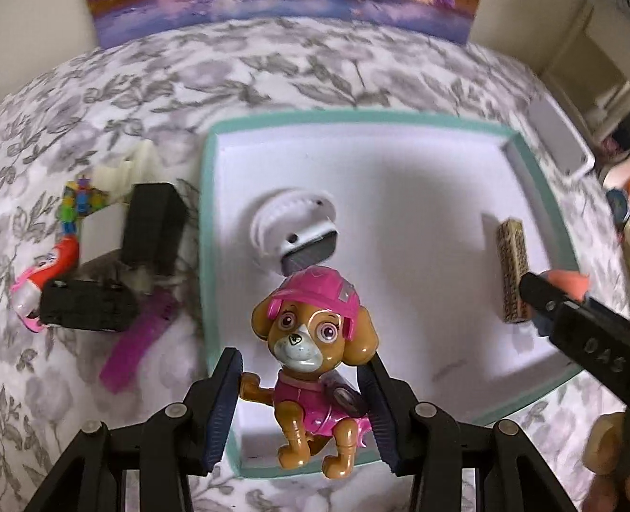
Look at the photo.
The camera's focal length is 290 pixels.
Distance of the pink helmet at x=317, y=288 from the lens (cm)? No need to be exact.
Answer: Roughly 10 centimeters.
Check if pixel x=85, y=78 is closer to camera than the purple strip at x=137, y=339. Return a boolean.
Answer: False
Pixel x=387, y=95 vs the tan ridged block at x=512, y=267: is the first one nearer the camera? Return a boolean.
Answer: False
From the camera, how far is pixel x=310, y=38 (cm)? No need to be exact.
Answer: Roughly 29 centimeters.
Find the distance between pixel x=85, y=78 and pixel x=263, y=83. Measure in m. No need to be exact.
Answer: Roughly 0.29 meters.
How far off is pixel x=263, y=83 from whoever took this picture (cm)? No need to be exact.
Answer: Roughly 25 centimeters.
